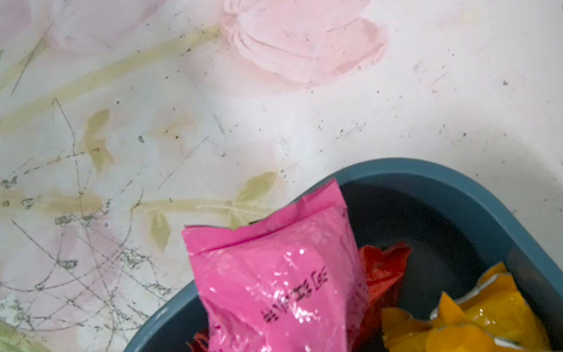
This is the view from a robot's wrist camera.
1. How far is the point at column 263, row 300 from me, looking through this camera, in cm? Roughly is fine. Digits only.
11
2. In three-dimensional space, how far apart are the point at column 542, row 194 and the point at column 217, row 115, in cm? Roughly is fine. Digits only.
19
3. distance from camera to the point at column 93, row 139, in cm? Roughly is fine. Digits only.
26
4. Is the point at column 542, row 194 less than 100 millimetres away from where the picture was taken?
no
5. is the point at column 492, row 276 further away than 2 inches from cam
yes
